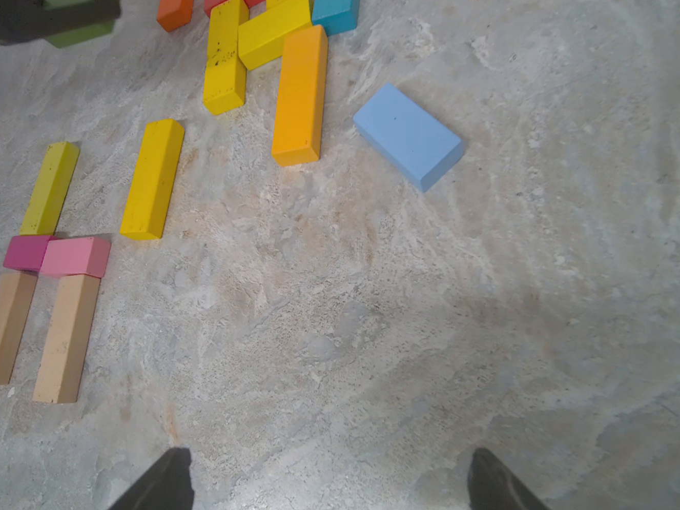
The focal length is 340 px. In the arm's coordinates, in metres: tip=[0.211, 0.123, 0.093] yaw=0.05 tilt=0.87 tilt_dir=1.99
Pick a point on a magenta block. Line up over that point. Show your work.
Magenta block: at (26, 253)
Going straight down, the gripper lands at: (394, 432)
Gap right in the image ≈ -0.321 m
Gap up in the image ≈ 0.123 m
Image right, in the arm's axes = (cos(yaw), sin(yaw)) = (cos(0.05), sin(0.05)) = (0.999, 0.050)
Image up, in the arm's axes = (-sin(yaw), cos(yaw)) = (-0.050, 0.999)
Move = gap right * image right + gap up * image up = -0.321 * (0.999, 0.050) + 0.123 * (-0.050, 0.999) = (-0.327, 0.107) m
Target = tip + move = (0.211, 0.123) + (-0.327, 0.107) = (-0.116, 0.230) m
Distance to move = sqrt((-0.327)^2 + 0.107^2) = 0.344 m
Lined up already (within 0.02 m)? 0.344 >= 0.02, so no
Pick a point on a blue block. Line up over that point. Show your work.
Blue block: at (408, 133)
Going straight down, the gripper lands at: (394, 432)
Gap right in the image ≈ 0.019 m
Gap up in the image ≈ 0.143 m
Image right, in the arm's axes = (cos(yaw), sin(yaw)) = (cos(0.05), sin(0.05)) = (0.999, 0.050)
Image up, in the arm's axes = (-sin(yaw), cos(yaw)) = (-0.050, 0.999)
Move = gap right * image right + gap up * image up = 0.019 * (0.999, 0.050) + 0.143 * (-0.050, 0.999) = (0.012, 0.144) m
Target = tip + move = (0.211, 0.123) + (0.012, 0.144) = (0.223, 0.267) m
Distance to move = sqrt(0.012^2 + 0.144^2) = 0.144 m
Lined up already (within 0.02 m)? 0.144 >= 0.02, so no
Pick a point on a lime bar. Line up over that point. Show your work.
Lime bar: at (52, 187)
Going straight down, the gripper lands at: (394, 432)
Gap right in the image ≈ -0.307 m
Gap up in the image ≈ 0.183 m
Image right, in the arm's axes = (cos(yaw), sin(yaw)) = (cos(0.05), sin(0.05)) = (0.999, 0.050)
Image up, in the arm's axes = (-sin(yaw), cos(yaw)) = (-0.050, 0.999)
Move = gap right * image right + gap up * image up = -0.307 * (0.999, 0.050) + 0.183 * (-0.050, 0.999) = (-0.316, 0.167) m
Target = tip + move = (0.211, 0.123) + (-0.316, 0.167) = (-0.105, 0.290) m
Distance to move = sqrt((-0.316)^2 + 0.167^2) = 0.357 m
Lined up already (within 0.02 m)? 0.357 >= 0.02, so no
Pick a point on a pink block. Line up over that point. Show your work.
Pink block: at (77, 256)
Going straight down, the gripper lands at: (394, 432)
Gap right in the image ≈ -0.248 m
Gap up in the image ≈ 0.112 m
Image right, in the arm's axes = (cos(yaw), sin(yaw)) = (cos(0.05), sin(0.05)) = (0.999, 0.050)
Image up, in the arm's axes = (-sin(yaw), cos(yaw)) = (-0.050, 0.999)
Move = gap right * image right + gap up * image up = -0.248 * (0.999, 0.050) + 0.112 * (-0.050, 0.999) = (-0.253, 0.099) m
Target = tip + move = (0.211, 0.123) + (-0.253, 0.099) = (-0.042, 0.222) m
Distance to move = sqrt((-0.253)^2 + 0.099^2) = 0.272 m
Lined up already (within 0.02 m)? 0.272 >= 0.02, so no
